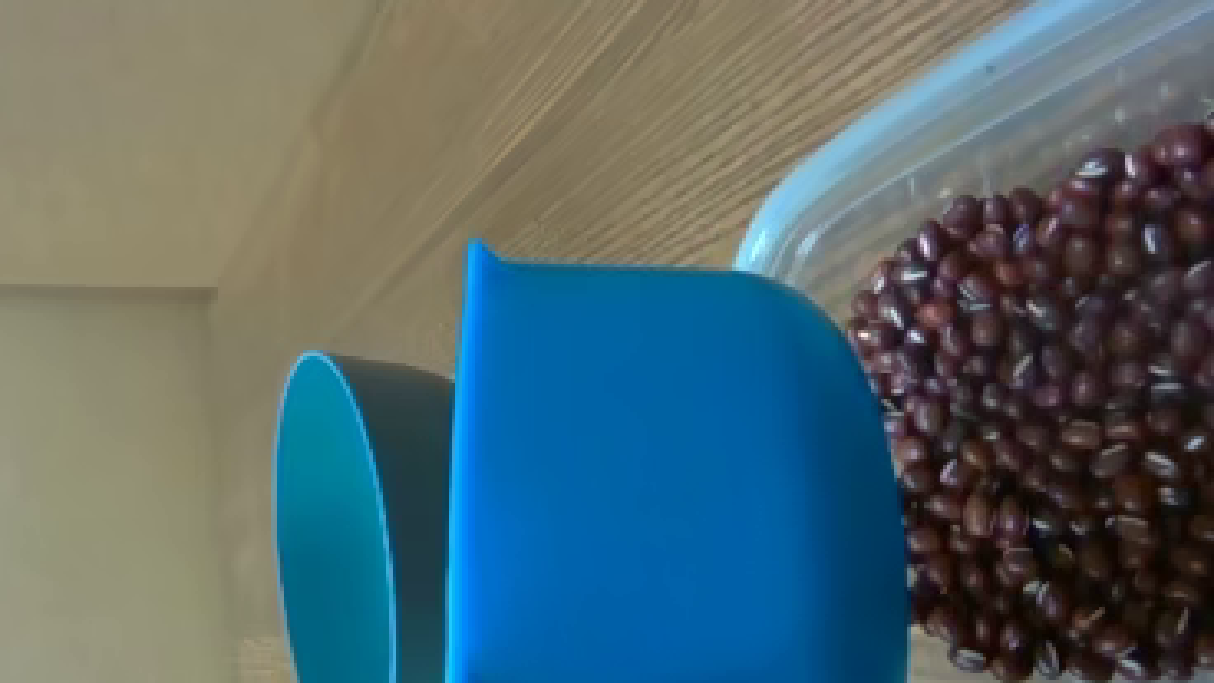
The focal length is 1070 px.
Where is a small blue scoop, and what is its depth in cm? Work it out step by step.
Location: (674, 595)
Endpoints: (451, 576), (903, 592)
Span in pixels = sqrt((903 - 451)**2 + (592 - 576)**2) = 452 px
Physical span ~ 4.7 cm
Distance = focal length * physical span / span in pixels = 1070 * 4.7 / 452 = 11.1 cm
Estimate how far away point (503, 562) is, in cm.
10.2
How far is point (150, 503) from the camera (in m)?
1.187
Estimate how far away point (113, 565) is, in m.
1.164
